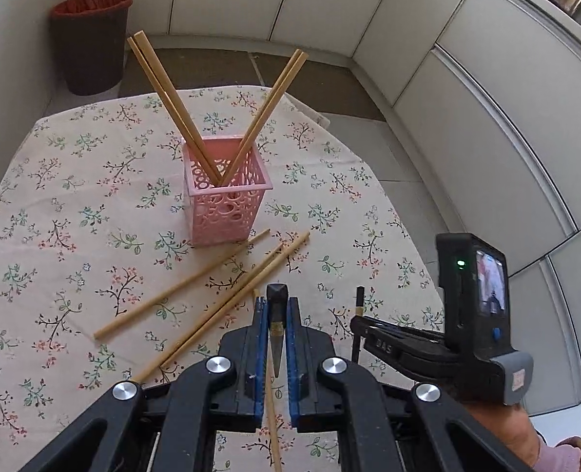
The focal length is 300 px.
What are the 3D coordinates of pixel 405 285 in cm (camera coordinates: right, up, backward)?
(16.3, -7.0, -40.2)

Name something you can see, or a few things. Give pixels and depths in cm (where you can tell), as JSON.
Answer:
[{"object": "dark bin", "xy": [94, 42], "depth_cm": 58.2}, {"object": "black chopstick", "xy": [278, 300], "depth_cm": 12.0}, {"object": "flowered tablecloth", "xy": [84, 217], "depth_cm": 30.1}, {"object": "pink sleeve", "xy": [562, 466]}, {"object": "pink lattice holder", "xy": [225, 198], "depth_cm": 27.3}]

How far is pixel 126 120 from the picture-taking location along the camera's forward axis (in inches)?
15.09

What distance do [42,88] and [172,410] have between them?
1019 mm

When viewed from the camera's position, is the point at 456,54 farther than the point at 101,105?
Yes

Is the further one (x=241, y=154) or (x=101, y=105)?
(x=101, y=105)

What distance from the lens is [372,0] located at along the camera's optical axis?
3.043 ft

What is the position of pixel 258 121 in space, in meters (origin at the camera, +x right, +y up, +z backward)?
(-0.033, 0.117, -0.292)

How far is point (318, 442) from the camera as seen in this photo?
0.862 ft

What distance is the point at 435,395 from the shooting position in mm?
62

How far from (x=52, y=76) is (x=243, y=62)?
728 millimetres

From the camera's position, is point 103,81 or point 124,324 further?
point 103,81

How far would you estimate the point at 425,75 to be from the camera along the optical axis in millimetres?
853

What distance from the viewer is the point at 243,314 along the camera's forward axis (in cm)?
31.3

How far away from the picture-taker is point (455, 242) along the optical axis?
0.598 ft

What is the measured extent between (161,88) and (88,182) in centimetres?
19.0

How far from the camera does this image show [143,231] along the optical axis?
1.049 feet

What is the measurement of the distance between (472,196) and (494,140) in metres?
0.186
